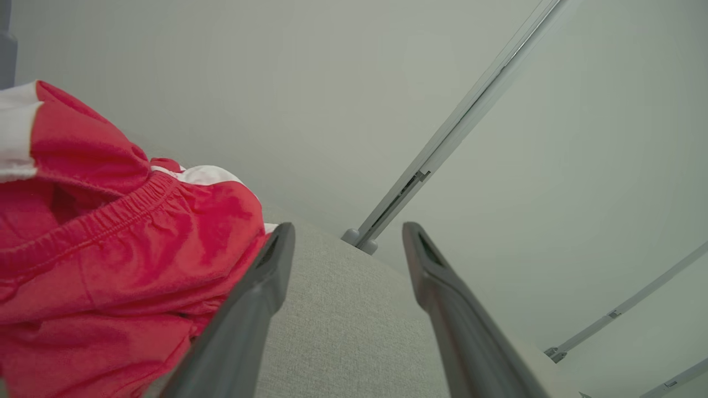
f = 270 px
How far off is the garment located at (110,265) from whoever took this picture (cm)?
14.5 cm
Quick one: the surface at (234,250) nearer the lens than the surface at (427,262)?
no
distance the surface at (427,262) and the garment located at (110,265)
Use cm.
16.8 cm
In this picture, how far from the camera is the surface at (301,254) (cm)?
34.8 cm
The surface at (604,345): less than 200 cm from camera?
yes
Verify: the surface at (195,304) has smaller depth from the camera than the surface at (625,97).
yes
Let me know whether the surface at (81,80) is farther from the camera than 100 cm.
no
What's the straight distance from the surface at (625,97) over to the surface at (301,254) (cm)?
84.4 cm
